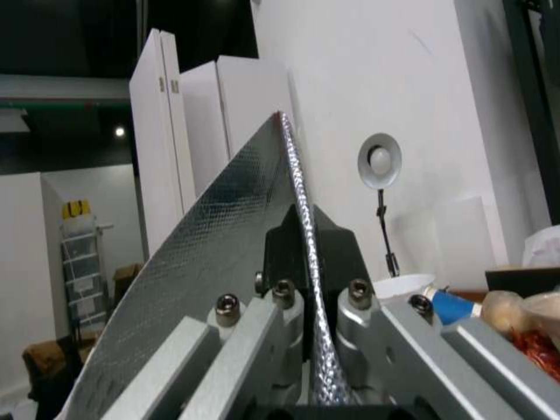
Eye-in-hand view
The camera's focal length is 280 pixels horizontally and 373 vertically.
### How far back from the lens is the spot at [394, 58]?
~104.4 centimeters

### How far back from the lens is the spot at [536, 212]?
~88.0 centimeters

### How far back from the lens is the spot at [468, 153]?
~84.7 centimeters

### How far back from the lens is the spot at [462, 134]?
~85.8 centimeters

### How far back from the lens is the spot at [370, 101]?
~116.5 centimeters

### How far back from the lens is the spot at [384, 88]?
~109.4 centimeters

